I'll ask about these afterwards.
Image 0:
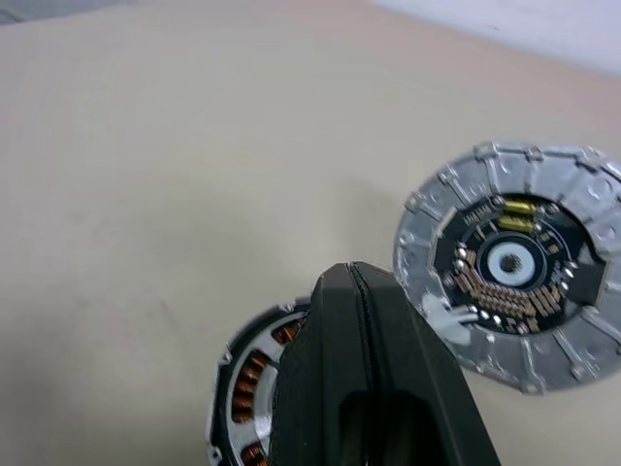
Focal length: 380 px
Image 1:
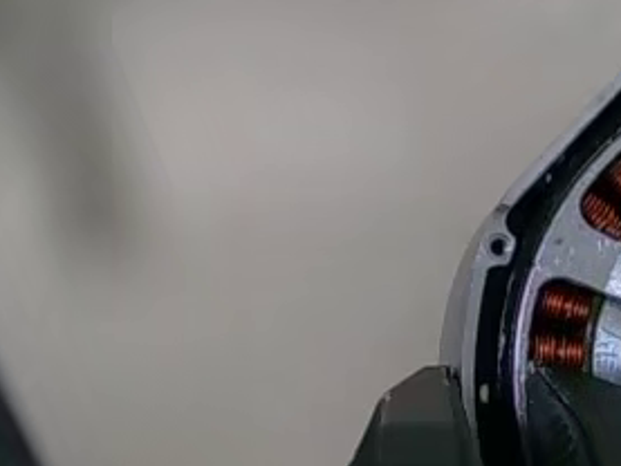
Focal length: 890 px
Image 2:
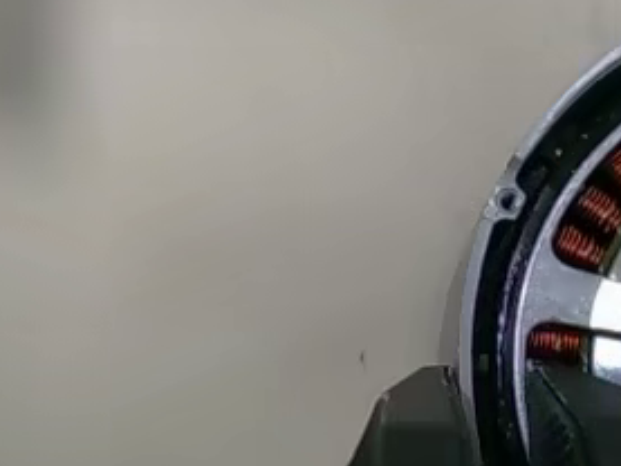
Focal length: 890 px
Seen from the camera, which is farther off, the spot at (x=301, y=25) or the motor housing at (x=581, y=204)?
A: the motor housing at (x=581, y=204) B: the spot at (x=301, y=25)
B
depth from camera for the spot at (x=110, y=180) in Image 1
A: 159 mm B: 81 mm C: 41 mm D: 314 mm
A
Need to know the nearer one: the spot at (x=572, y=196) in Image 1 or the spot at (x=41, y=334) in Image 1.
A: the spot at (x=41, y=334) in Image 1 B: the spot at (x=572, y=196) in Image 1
B
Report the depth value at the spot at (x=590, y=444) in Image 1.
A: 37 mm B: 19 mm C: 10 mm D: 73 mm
D
